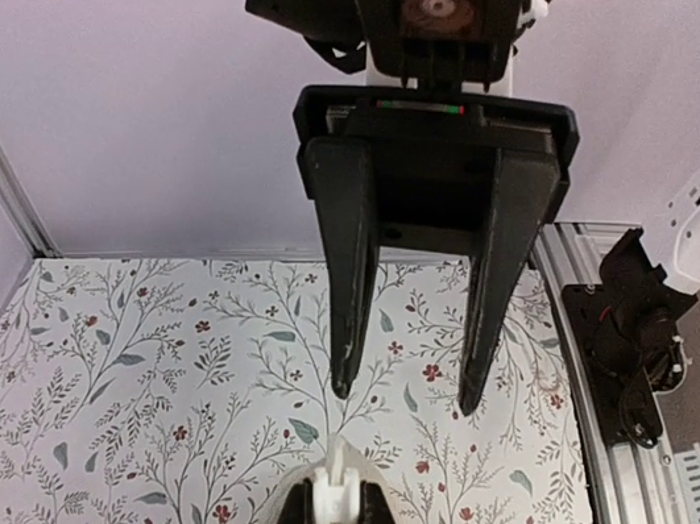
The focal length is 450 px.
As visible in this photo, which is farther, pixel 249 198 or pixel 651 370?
pixel 249 198

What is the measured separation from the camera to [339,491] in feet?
0.276

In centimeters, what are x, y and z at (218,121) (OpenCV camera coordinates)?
(-14.8, -16.0, 47.9)

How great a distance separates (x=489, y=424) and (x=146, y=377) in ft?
1.133

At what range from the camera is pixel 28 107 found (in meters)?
0.449

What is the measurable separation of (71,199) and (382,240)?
55.9 cm

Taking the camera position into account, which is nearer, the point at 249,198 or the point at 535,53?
the point at 535,53

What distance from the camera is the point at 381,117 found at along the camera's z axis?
14.5 cm

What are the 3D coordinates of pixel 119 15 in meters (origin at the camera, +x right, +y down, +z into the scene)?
(-0.240, -0.264, 0.383)

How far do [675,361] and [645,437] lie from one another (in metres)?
0.117

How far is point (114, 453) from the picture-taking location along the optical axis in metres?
0.363

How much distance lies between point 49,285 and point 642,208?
841 millimetres

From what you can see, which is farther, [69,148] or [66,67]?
[69,148]

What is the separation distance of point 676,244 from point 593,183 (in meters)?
0.261

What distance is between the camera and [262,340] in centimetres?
45.9

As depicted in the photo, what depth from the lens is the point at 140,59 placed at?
421 millimetres

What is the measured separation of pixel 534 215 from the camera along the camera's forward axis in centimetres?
12.6

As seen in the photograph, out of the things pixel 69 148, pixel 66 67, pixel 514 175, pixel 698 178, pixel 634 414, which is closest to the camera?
pixel 514 175

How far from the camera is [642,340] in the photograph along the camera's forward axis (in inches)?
12.77

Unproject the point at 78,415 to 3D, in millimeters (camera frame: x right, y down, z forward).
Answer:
(-282, 159, 390)

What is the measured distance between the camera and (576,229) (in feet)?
1.861

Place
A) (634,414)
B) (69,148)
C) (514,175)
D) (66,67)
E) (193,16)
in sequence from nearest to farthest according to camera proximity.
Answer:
(514,175) → (634,414) → (193,16) → (66,67) → (69,148)

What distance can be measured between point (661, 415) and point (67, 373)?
25.24 inches
